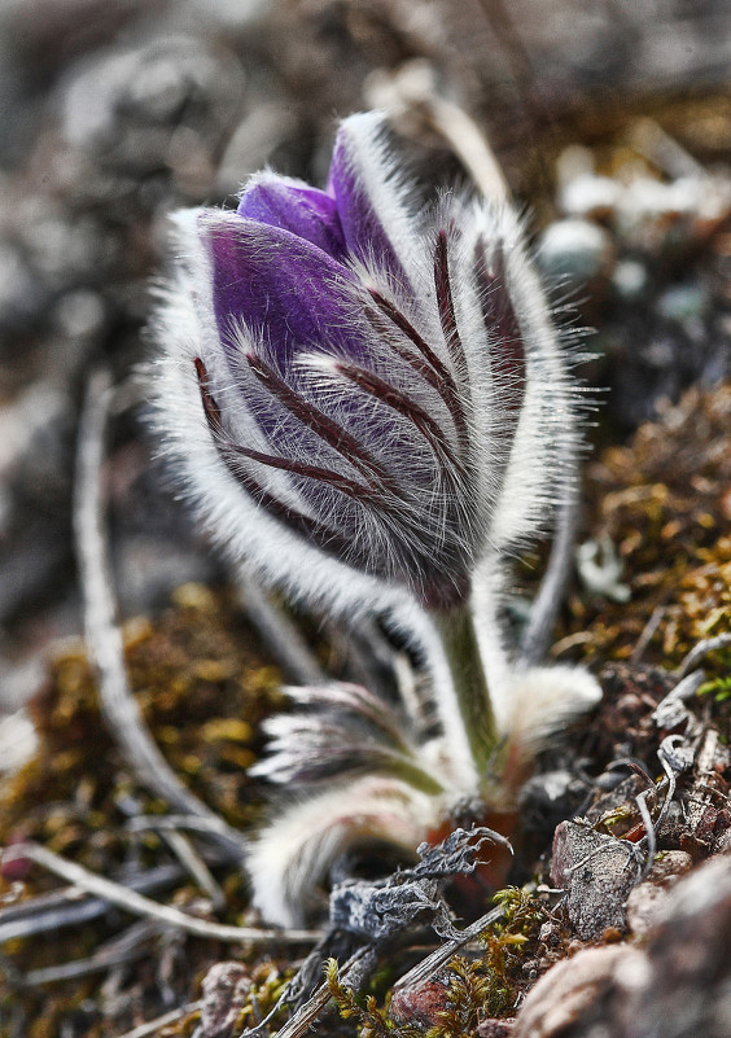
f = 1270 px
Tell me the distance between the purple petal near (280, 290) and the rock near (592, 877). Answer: Looks like 5.2 centimeters.
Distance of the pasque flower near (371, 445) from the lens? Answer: Roughly 10.3 centimeters.
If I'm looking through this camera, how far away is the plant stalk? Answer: Looks like 11.6 centimeters.
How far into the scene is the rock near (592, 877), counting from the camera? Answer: Roughly 9.9 centimeters from the viewpoint.
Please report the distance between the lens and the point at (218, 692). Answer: It's roughly 14.8 centimeters from the lens.
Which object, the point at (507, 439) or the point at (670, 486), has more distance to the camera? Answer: The more distant is the point at (670, 486).
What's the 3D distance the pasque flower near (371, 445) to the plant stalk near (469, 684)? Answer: About 2.6 centimeters, straight-line.
